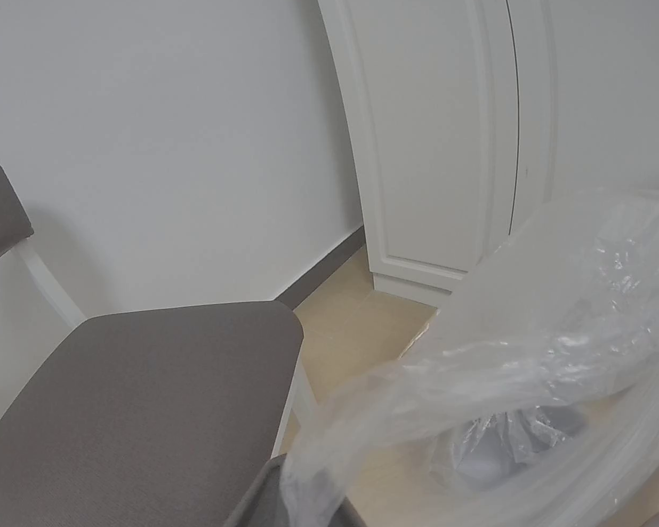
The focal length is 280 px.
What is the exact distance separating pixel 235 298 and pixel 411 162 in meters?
0.580

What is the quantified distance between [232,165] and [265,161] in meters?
0.109

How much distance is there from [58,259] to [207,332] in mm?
426

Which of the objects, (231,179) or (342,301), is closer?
(231,179)

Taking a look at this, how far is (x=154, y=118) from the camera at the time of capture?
0.494 meters

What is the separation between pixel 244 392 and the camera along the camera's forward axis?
0.172 metres

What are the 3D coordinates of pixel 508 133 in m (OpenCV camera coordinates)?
(0.360, -0.271, 0.494)

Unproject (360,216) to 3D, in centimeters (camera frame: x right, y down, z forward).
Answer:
(13.2, -20.3, 119.7)

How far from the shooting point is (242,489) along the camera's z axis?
116 mm

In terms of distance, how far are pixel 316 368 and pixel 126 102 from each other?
30.77 inches

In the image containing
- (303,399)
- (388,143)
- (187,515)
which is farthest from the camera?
(388,143)

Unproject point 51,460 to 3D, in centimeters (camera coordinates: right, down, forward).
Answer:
(-22.4, 14.9, 11.5)

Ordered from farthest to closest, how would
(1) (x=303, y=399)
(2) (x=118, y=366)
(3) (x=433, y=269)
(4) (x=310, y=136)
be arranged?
1. (4) (x=310, y=136)
2. (3) (x=433, y=269)
3. (1) (x=303, y=399)
4. (2) (x=118, y=366)

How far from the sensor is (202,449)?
13.3cm

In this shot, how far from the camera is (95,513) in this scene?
0.086m

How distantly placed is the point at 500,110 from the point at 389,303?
0.623 meters

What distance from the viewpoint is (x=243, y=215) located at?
72.4 cm

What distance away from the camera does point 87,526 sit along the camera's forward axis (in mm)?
77

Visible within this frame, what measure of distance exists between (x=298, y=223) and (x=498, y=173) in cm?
58.5

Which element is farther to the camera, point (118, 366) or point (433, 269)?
point (433, 269)

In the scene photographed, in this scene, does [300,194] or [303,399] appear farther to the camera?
[300,194]

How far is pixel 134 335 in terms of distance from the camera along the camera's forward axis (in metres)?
0.254

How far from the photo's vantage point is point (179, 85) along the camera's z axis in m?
0.520
